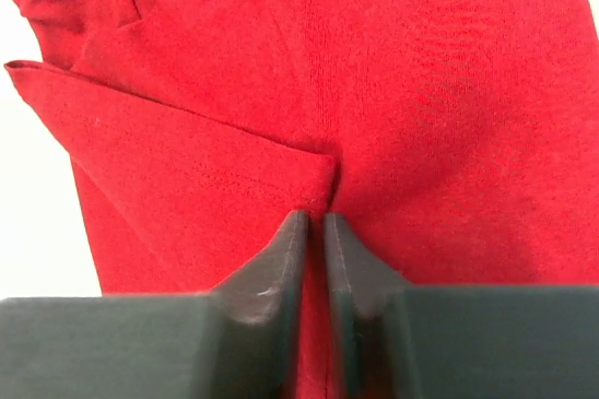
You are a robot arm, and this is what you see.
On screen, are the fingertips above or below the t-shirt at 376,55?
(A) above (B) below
(B) below
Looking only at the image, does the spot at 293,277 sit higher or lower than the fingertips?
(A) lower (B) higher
(A) lower
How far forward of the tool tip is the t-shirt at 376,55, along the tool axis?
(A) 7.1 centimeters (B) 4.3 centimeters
(B) 4.3 centimeters
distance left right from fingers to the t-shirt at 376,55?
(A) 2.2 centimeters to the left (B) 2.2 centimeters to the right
(B) 2.2 centimeters to the right
